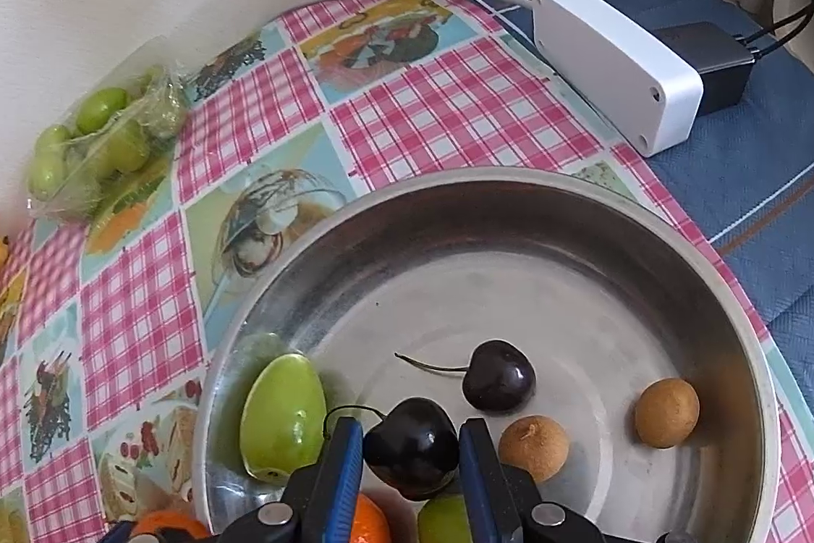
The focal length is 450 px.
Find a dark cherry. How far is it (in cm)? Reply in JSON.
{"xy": [411, 451], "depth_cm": 11.8}
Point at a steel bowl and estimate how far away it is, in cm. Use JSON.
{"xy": [427, 268], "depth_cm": 20.8}
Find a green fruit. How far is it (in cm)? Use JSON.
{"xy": [282, 418], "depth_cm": 17.3}
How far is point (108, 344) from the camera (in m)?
0.269
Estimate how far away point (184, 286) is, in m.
0.261
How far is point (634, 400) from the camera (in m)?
0.162
